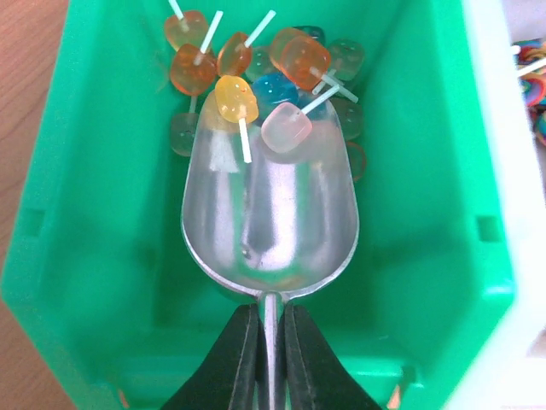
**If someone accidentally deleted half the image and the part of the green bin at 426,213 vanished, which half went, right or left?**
Right

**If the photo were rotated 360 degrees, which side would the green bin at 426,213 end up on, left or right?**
Right

